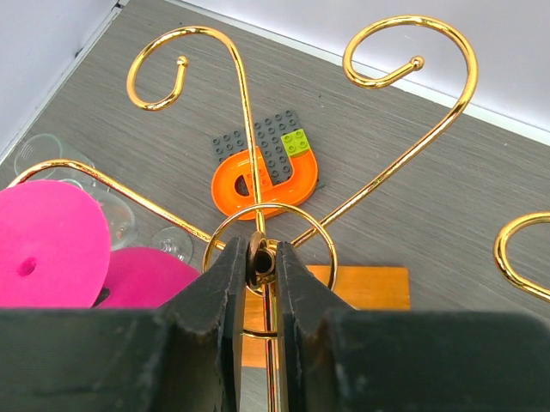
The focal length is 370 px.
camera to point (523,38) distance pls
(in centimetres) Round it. around 39cm
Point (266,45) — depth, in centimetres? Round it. around 59cm
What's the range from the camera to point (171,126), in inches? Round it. around 22in
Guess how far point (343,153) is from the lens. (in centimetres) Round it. around 51cm
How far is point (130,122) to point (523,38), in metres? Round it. around 0.53m
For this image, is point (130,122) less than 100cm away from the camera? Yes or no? yes
